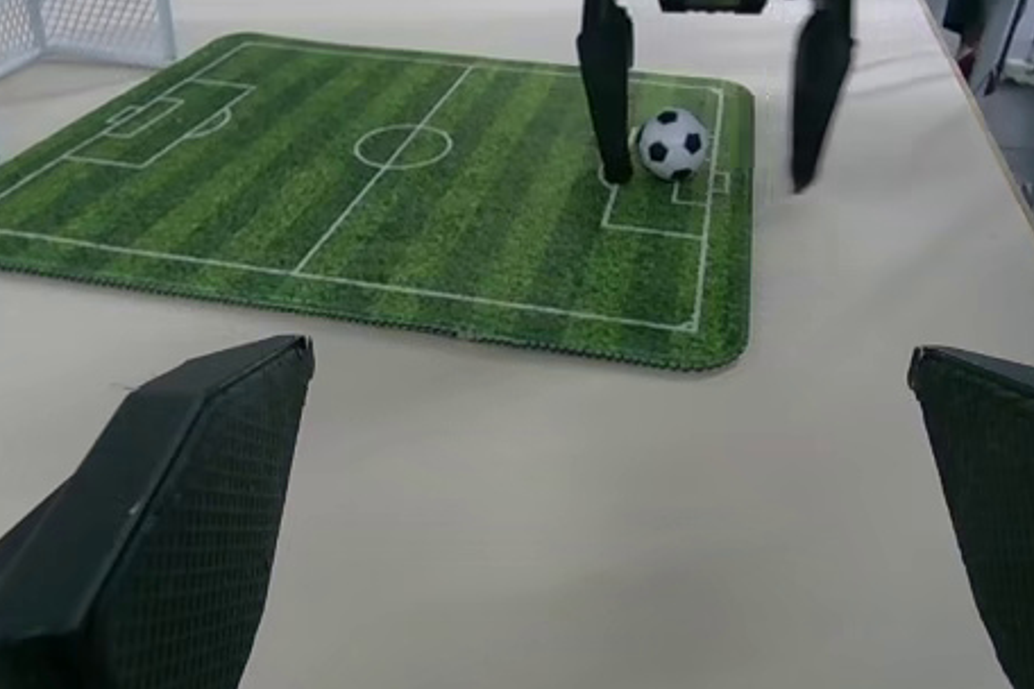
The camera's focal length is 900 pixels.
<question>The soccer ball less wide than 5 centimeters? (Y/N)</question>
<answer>Y</answer>
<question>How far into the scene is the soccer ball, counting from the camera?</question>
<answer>~28.9 centimeters</answer>
